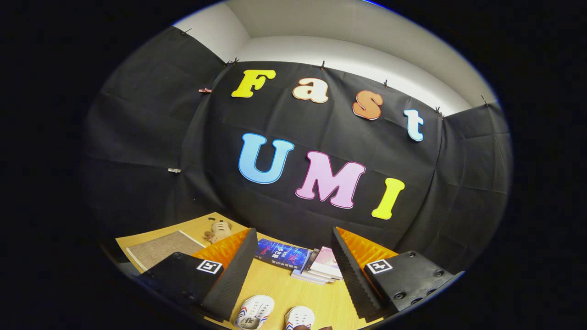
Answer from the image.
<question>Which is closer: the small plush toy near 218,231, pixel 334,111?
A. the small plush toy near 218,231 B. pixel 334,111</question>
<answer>A</answer>
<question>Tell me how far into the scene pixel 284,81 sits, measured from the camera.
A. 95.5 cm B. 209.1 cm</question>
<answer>A</answer>
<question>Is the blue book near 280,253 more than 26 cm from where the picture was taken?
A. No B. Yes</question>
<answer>B</answer>
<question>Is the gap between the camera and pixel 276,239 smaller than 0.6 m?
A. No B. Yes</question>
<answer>A</answer>
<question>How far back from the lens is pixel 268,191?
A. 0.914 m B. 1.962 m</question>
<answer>A</answer>
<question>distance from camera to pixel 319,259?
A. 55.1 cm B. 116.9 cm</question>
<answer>A</answer>
